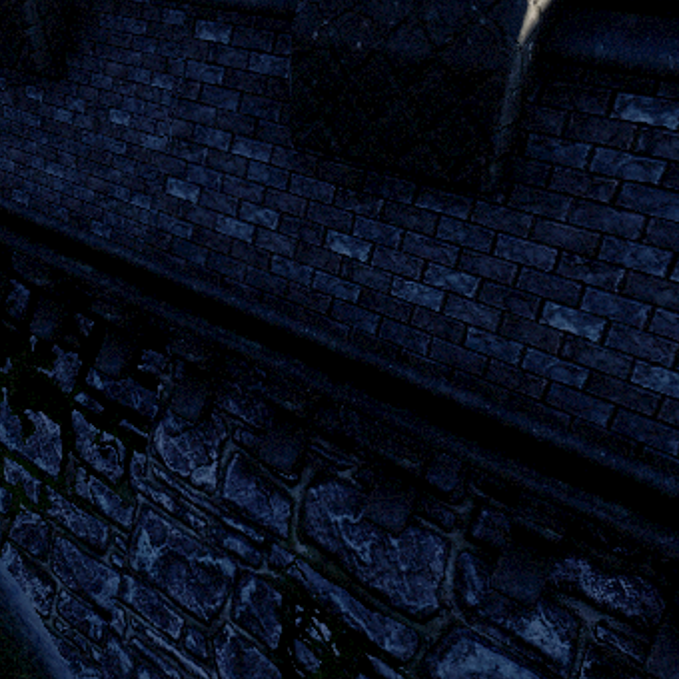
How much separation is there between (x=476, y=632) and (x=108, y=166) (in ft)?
15.4

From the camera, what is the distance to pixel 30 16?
491 centimetres

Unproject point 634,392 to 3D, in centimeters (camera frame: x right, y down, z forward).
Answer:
(163, 28, 368)

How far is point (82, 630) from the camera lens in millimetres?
7067

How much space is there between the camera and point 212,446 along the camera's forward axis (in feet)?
19.1

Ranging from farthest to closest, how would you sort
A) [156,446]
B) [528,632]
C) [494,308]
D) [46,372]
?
1. [46,372]
2. [156,446]
3. [528,632]
4. [494,308]

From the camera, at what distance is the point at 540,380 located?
3.90 metres

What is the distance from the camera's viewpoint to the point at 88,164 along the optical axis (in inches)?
212

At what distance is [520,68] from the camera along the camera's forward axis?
334 cm

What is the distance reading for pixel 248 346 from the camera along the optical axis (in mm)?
4964

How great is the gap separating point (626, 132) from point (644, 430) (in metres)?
1.64

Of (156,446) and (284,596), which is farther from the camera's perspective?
(156,446)

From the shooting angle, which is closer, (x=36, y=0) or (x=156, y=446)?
(x=36, y=0)

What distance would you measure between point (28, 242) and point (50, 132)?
1124mm

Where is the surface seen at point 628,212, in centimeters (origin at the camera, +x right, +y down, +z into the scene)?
(157, -71, 354)

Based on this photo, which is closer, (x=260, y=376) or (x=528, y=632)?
(x=528, y=632)

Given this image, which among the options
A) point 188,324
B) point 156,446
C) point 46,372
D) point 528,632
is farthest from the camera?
point 46,372

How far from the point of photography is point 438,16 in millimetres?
3321

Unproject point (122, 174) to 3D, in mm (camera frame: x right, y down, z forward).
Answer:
(-1830, -1395, 5207)

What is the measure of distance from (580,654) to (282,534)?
240 centimetres

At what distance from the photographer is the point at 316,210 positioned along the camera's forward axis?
14.5 ft

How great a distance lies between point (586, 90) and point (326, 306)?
6.86 feet

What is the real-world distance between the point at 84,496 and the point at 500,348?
16.0 ft
